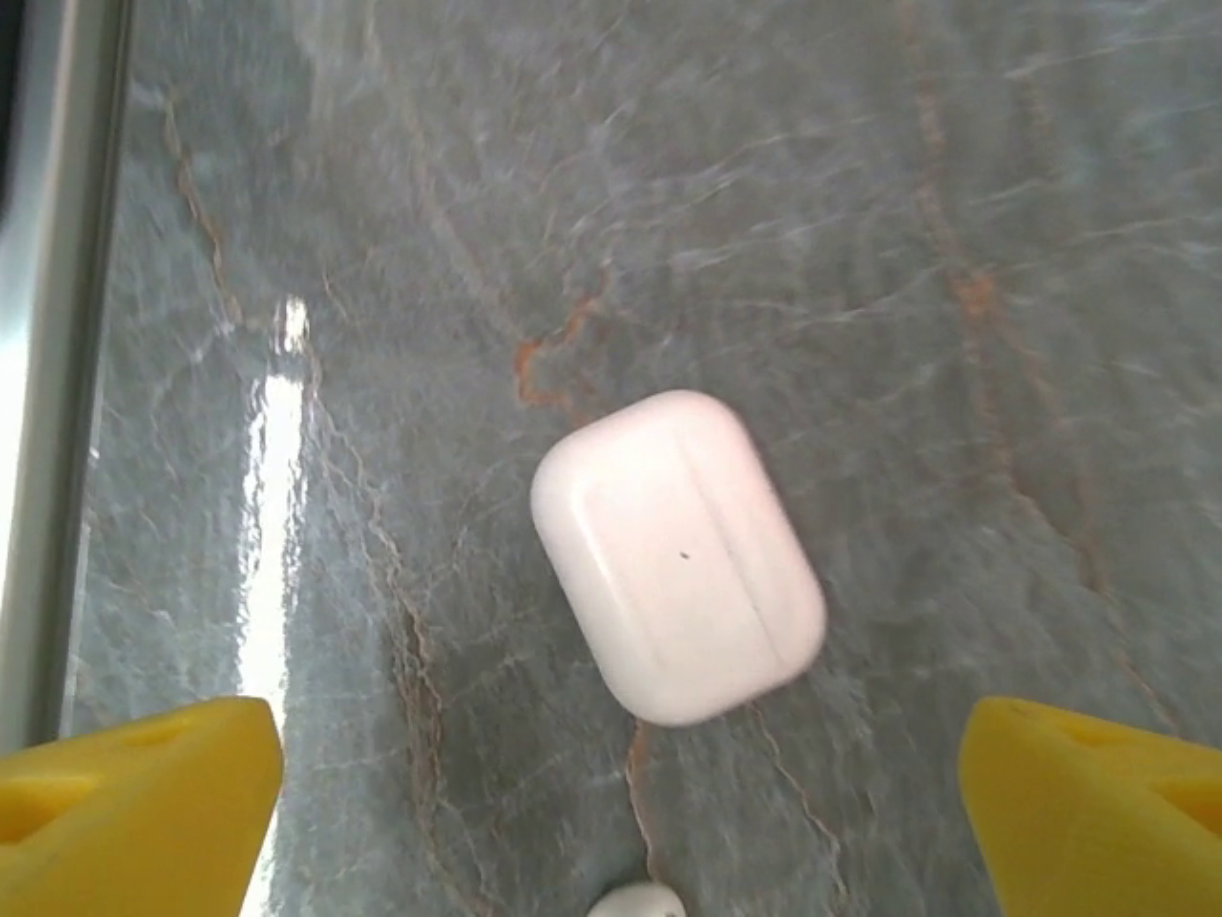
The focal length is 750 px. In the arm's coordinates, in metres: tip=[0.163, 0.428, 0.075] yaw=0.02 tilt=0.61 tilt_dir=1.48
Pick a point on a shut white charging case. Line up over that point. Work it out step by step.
Shut white charging case: at (678, 554)
Spot straight below the gripper: (601, 680)
Error right in the picture: about 0.014 m
Error up in the picture: about 0.024 m
Picture right, in the arm's axes = (cos(yaw), sin(yaw)) = (cos(0.02), sin(0.02)) = (1.000, 0.020)
Picture up, in the arm's axes = (-sin(yaw), cos(yaw)) = (-0.020, 1.000)
Move = error right * picture right + error up * picture up = 0.014 * (1.000, 0.020) + 0.024 * (-0.020, 1.000) = (0.014, 0.024) m
Target = tip + move = (0.163, 0.428) + (0.014, 0.024) = (0.177, 0.452) m
Length of the move = sqrt(0.014^2 + 0.024^2) = 0.028 m
Lined up already (within 0.02 m)? 0.028 >= 0.02, so no
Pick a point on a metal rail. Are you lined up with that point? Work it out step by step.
Metal rail: at (58, 287)
Spot straight below the gripper: (601, 680)
Error right in the picture: about -0.111 m
Error up in the picture: about 0.078 m
Picture right, in the arm's axes = (cos(yaw), sin(yaw)) = (cos(0.02), sin(0.02)) = (1.000, 0.020)
Picture up, in the arm's axes = (-sin(yaw), cos(yaw)) = (-0.020, 1.000)
Move = error right * picture right + error up * picture up = -0.111 * (1.000, 0.020) + 0.078 * (-0.020, 1.000) = (-0.113, 0.076) m
Target = tip + move = (0.163, 0.428) + (-0.113, 0.076) = (0.050, 0.504) m
Length of the move = sqrt((-0.113)^2 + 0.076^2) = 0.136 m
Lined up (within 0.02 m)? 0.136 >= 0.02, so no
